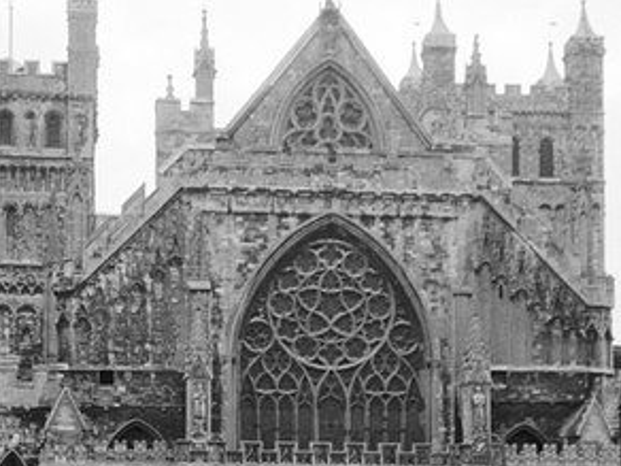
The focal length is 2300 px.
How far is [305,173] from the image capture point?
76550 millimetres

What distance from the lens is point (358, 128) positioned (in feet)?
257

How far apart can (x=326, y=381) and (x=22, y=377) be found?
1066cm

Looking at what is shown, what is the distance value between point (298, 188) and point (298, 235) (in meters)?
1.56

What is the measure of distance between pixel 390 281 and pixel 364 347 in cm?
239

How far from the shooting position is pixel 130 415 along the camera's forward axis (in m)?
74.9

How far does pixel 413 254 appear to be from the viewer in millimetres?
76984

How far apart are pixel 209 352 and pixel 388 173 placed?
28.7 feet

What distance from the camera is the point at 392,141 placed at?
256 feet

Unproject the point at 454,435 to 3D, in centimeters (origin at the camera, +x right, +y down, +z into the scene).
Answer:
(471, 662, 7527)

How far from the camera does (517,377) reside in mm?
77641

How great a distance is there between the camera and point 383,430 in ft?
251

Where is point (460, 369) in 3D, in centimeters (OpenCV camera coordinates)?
(494, 449, 7575)

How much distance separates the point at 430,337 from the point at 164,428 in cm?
933

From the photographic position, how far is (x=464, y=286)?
77.0 meters

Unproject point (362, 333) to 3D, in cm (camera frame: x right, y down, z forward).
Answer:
(174, 334, 7667)

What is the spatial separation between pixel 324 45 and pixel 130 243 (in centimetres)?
946

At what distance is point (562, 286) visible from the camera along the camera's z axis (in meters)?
78.3
